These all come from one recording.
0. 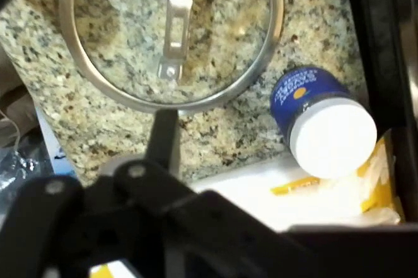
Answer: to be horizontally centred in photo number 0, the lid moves left.
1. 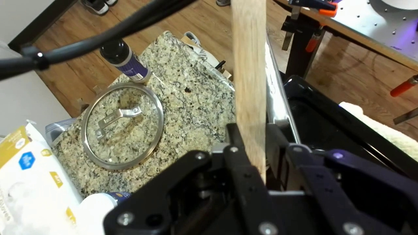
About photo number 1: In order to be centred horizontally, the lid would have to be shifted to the right.
